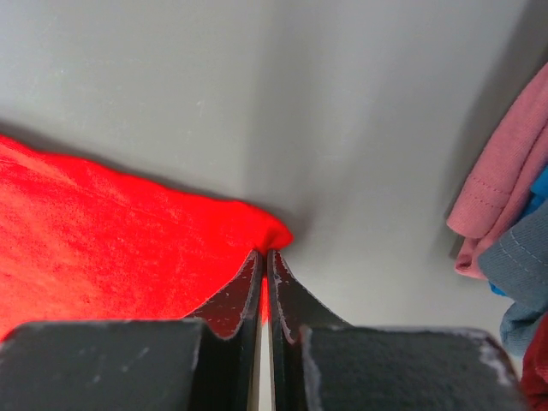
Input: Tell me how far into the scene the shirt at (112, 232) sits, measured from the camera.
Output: 0.142 meters
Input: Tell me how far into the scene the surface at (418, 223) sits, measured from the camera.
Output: 0.143 meters
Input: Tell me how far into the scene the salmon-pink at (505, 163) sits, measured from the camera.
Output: 0.120 meters
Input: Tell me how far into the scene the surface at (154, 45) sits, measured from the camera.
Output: 0.112 meters
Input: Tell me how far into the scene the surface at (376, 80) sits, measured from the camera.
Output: 0.116 meters
